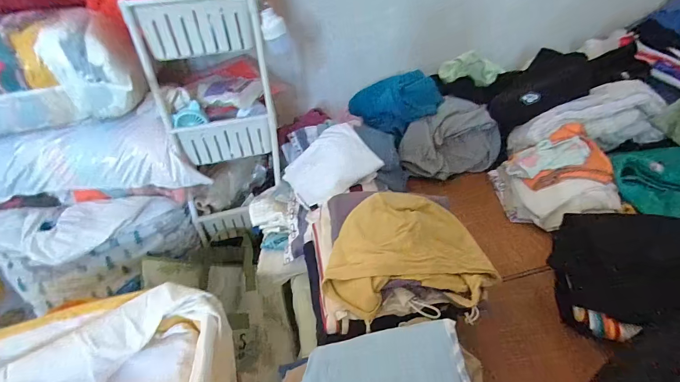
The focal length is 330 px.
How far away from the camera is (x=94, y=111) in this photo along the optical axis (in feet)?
2.482

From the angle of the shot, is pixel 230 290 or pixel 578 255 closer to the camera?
pixel 578 255

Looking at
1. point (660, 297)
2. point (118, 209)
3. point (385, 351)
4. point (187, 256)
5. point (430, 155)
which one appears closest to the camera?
point (385, 351)

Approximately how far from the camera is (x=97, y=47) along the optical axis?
659mm

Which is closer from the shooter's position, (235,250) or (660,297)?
(660,297)

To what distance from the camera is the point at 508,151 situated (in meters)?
1.102

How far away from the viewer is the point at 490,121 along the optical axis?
3.350 ft

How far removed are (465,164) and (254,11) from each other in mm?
749

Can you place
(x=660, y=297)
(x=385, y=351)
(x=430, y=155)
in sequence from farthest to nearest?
(x=430, y=155), (x=660, y=297), (x=385, y=351)

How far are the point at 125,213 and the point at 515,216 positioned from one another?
101.4 centimetres

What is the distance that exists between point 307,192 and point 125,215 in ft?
1.536

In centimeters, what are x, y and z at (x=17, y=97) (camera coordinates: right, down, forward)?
(-71.1, -20.7, 73.3)

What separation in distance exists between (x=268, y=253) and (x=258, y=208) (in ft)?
0.454

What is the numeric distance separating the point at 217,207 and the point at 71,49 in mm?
510

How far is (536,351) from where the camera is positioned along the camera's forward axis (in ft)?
2.237

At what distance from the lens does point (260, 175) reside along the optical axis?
114.2 centimetres

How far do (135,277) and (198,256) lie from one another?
6.60 inches

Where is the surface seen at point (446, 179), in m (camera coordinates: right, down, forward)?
(0.338, -0.036, 1.057)

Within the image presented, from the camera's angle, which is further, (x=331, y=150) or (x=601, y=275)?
(x=331, y=150)

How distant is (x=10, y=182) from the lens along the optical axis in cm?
80.7

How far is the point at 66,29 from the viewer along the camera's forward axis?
0.679 metres

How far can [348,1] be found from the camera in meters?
1.249

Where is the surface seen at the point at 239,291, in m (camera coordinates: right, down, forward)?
(-0.309, 0.309, 1.026)
